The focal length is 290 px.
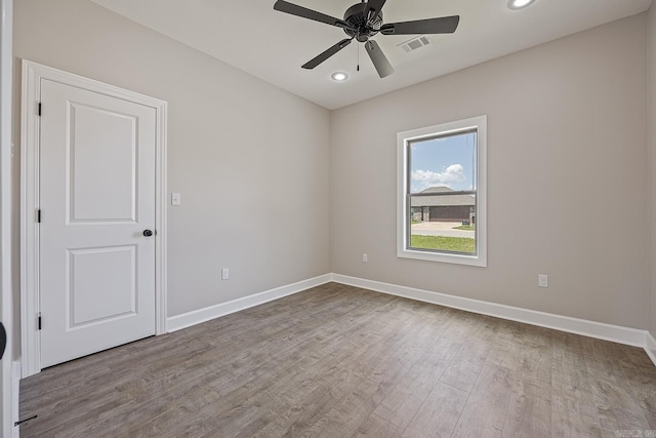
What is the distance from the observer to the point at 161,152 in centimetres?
274

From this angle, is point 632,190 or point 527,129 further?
point 527,129

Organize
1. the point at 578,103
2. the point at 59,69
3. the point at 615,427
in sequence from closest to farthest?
the point at 615,427
the point at 59,69
the point at 578,103

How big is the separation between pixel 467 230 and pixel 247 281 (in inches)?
109

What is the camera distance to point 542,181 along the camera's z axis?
2904mm

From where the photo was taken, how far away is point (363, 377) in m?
2.06

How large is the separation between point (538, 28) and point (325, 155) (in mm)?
2934

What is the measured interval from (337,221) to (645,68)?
3630mm

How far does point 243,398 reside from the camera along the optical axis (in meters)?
1.85

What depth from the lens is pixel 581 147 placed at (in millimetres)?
2703

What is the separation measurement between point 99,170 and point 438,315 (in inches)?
141

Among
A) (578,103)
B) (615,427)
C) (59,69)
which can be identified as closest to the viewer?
(615,427)

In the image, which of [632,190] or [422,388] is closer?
[422,388]

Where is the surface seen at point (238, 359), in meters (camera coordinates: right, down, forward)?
(-0.72, 1.13, 2.31)

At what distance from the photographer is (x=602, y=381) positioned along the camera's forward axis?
200 cm

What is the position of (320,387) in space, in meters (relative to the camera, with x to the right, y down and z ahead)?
(-0.05, 1.15, 1.96)

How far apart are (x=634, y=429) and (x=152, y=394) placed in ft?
9.37

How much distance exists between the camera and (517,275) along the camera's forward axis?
307 centimetres

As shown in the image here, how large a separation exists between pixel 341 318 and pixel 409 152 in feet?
7.79

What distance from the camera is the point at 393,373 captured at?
2.11m

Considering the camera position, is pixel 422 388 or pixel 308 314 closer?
pixel 422 388

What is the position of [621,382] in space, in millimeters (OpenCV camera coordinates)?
(2031, 1127, 1989)

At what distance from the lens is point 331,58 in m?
3.13
